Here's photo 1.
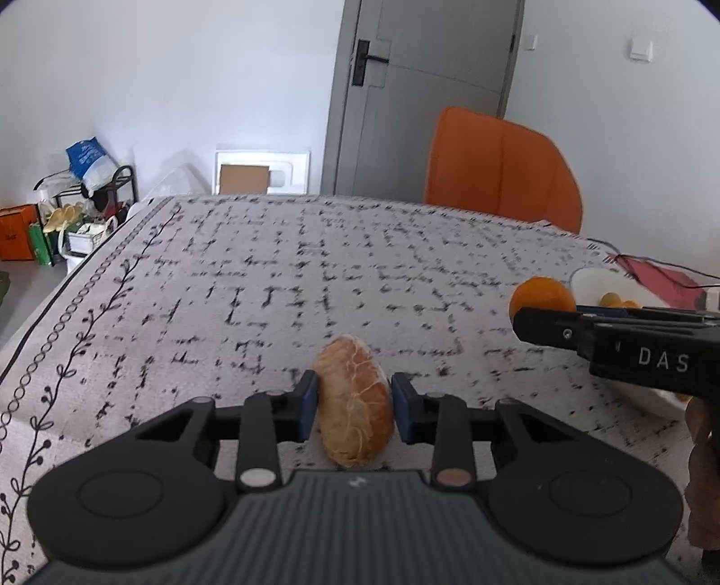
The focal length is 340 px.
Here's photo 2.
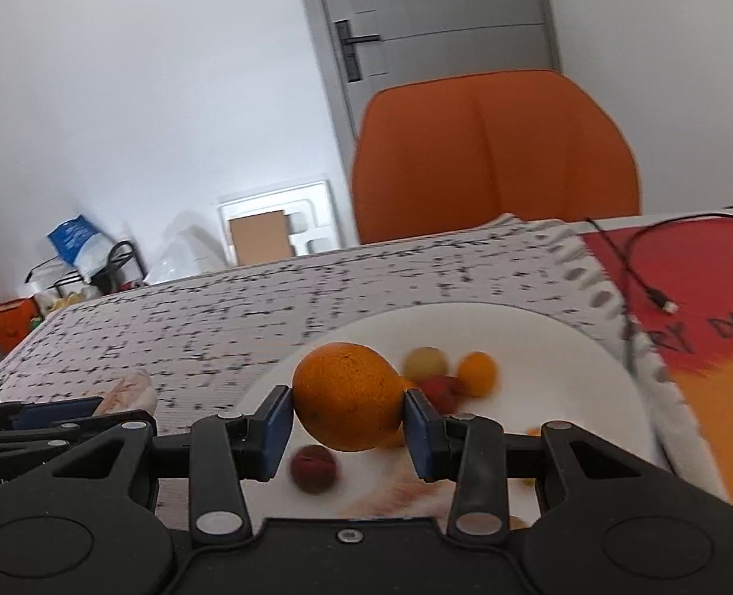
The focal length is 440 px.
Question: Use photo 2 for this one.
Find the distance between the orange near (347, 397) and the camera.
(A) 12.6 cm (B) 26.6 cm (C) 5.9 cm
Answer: (A)

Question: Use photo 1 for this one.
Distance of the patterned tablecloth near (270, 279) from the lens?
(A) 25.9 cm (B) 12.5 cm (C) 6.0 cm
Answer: (A)

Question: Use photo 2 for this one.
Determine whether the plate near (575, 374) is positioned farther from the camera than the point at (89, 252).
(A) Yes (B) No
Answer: (B)

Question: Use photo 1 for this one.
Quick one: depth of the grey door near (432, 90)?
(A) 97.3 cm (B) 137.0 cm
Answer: (B)

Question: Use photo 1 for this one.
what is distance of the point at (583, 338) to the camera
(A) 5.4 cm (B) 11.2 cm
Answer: (B)

